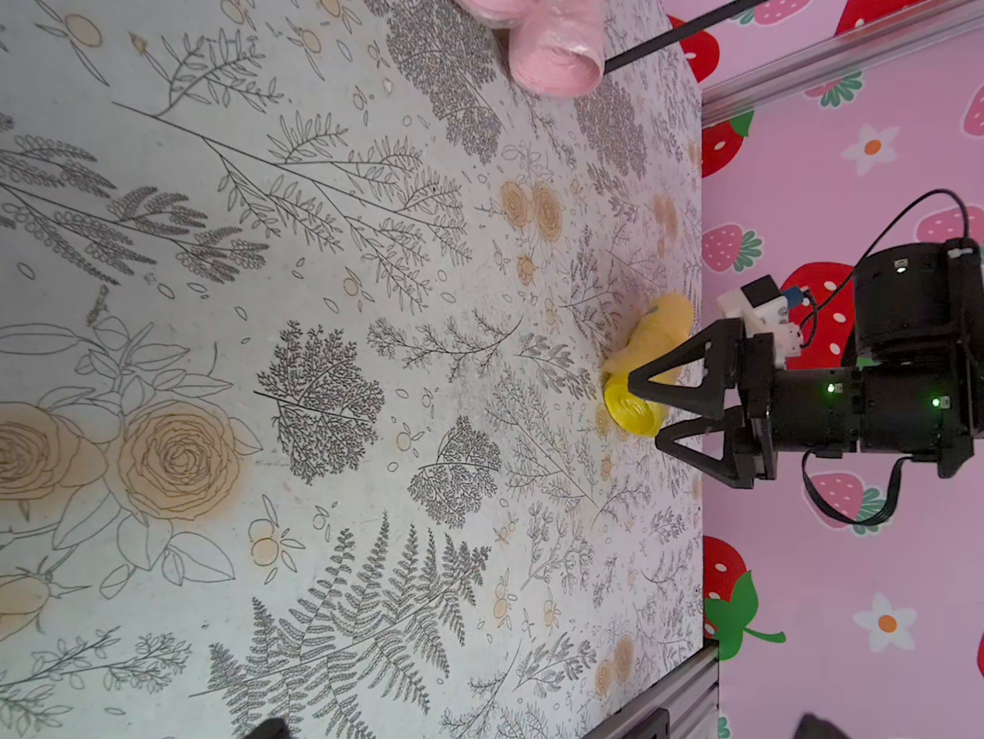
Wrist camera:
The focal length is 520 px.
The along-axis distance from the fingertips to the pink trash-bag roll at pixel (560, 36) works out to 12.2 inches.
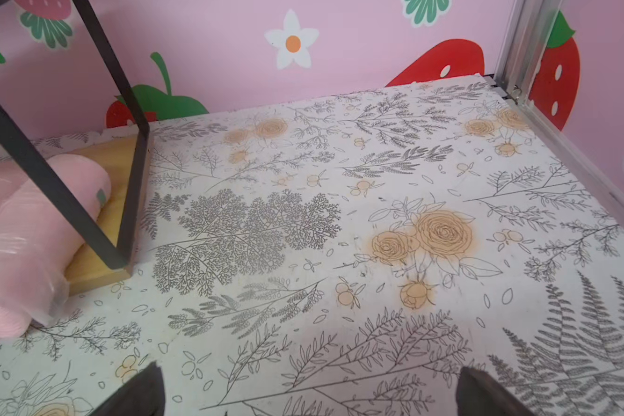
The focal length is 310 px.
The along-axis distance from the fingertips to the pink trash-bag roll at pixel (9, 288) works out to 3.5 inches.
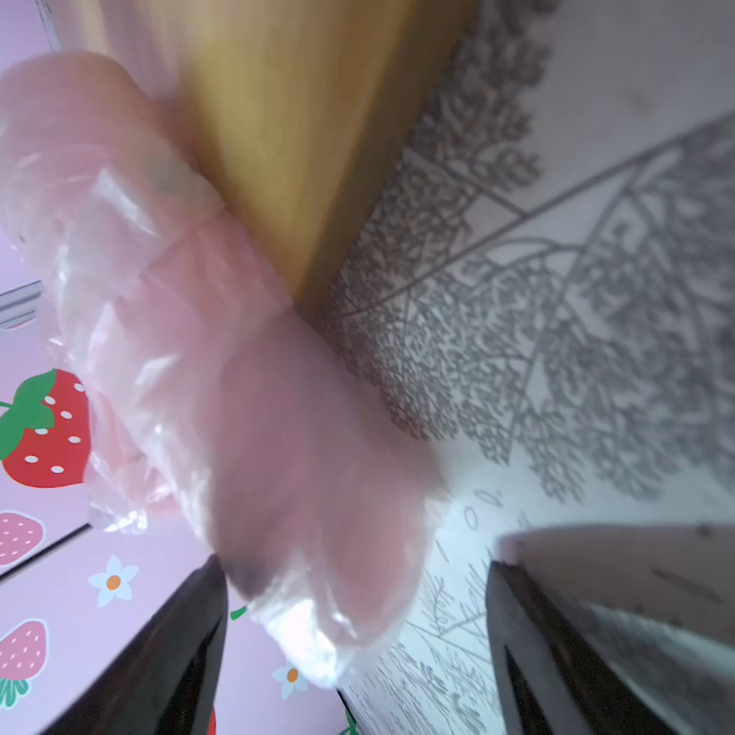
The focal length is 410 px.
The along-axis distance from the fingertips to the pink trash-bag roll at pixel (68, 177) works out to 1.4 inches.
